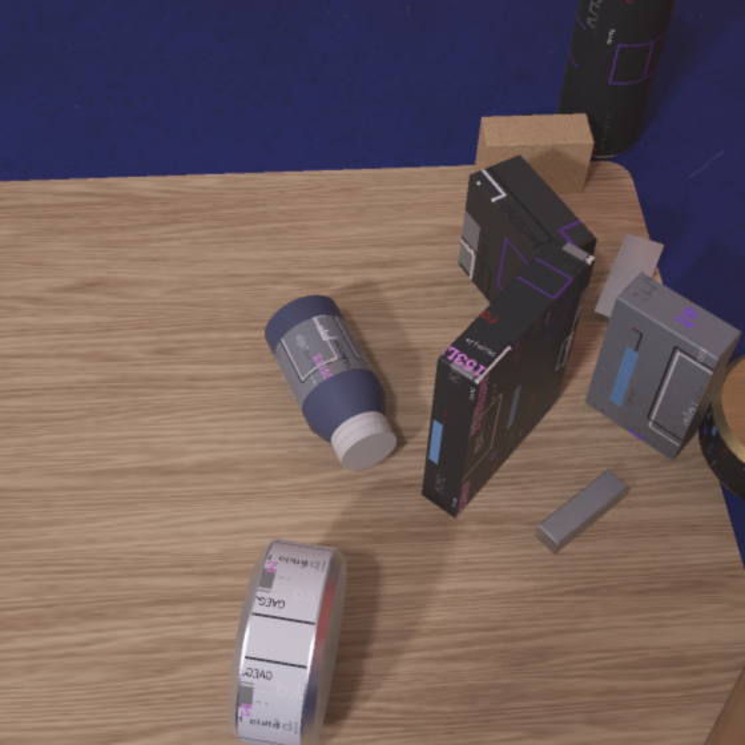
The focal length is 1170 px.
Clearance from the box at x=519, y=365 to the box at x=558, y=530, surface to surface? 4 centimeters
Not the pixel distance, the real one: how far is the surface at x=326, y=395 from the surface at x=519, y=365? 10 centimeters
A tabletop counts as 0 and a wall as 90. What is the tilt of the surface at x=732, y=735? 0 deg
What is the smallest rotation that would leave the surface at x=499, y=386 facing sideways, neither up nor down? 0 deg
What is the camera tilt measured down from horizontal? 54 deg
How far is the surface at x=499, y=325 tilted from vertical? 90 deg
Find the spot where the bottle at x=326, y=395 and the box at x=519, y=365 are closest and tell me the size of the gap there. 2 centimeters
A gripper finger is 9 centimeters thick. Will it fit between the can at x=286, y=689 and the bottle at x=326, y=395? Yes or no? No
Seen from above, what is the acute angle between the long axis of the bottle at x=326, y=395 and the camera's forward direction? 26 deg
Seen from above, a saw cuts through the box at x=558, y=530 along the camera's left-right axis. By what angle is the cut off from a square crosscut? 48 deg
